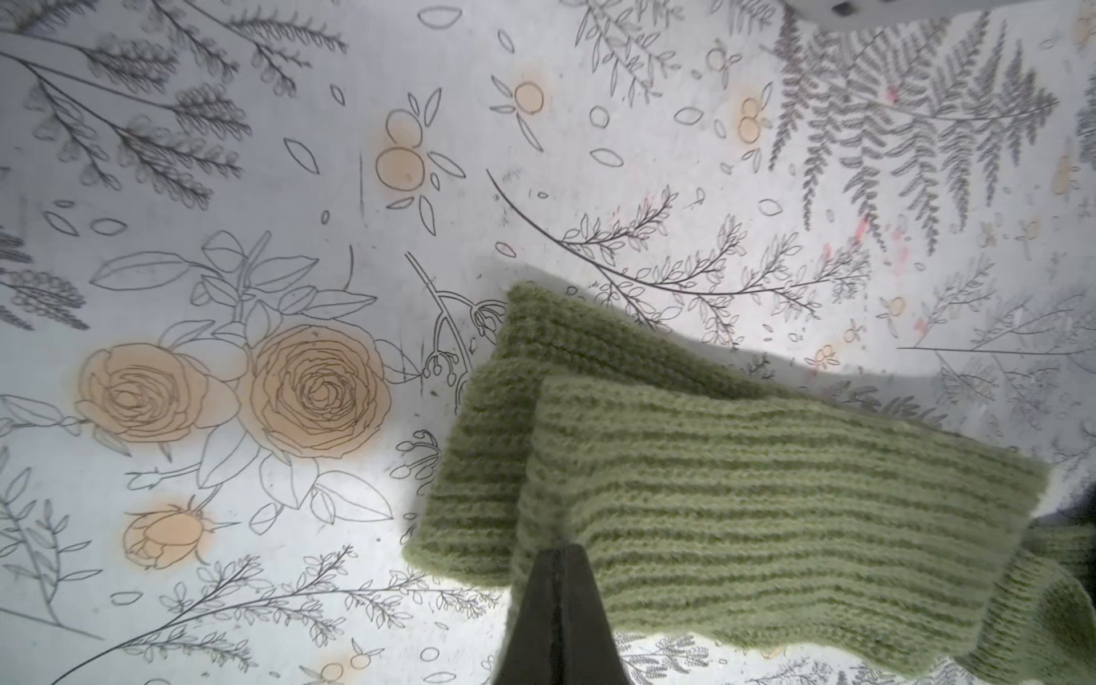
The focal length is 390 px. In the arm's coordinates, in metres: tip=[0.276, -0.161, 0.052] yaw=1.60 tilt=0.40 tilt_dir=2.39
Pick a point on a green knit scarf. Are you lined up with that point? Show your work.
Green knit scarf: at (770, 519)
Where the gripper would land: (519, 472)
Error right in the image ≈ 0.088 m
Error up in the image ≈ -0.019 m
Image right, in the arm's axes = (cos(yaw), sin(yaw)) = (cos(1.60), sin(1.60)) = (-0.029, 1.000)
Image up, in the arm's axes = (-sin(yaw), cos(yaw)) = (-1.000, -0.029)
Move = error right × image right + error up × image up = 0.088 × (-0.029, 1.000) + (-0.019) × (-1.000, -0.029) = (0.016, 0.089) m
Target = tip + move = (0.276, -0.161) + (0.016, 0.089) = (0.292, -0.072) m
Length of the move = √(0.016² + 0.089²) = 0.090 m
Lined up (within 0.02 m)? 0.090 ≥ 0.02, so no
